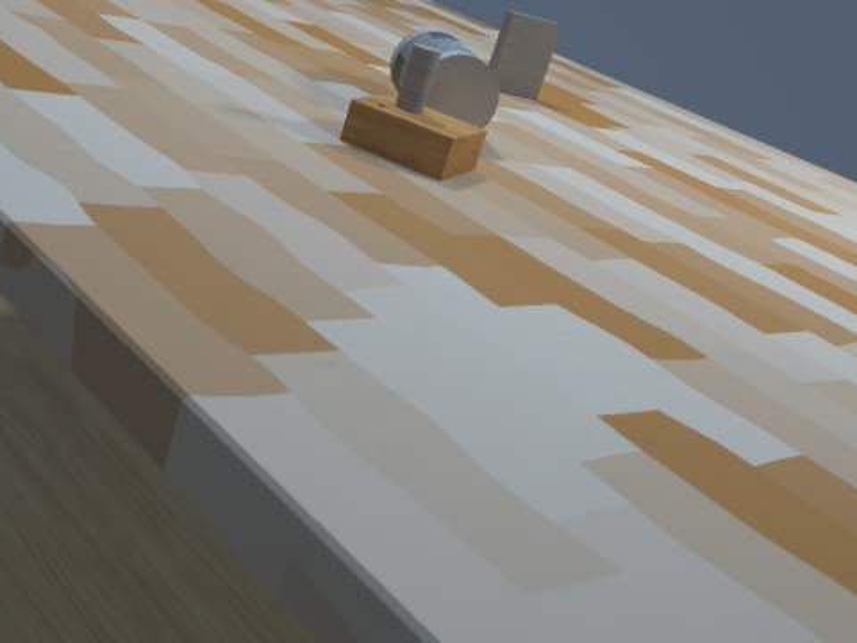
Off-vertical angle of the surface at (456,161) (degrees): 1
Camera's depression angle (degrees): 20
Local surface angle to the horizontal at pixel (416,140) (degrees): 90
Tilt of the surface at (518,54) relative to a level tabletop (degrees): 90
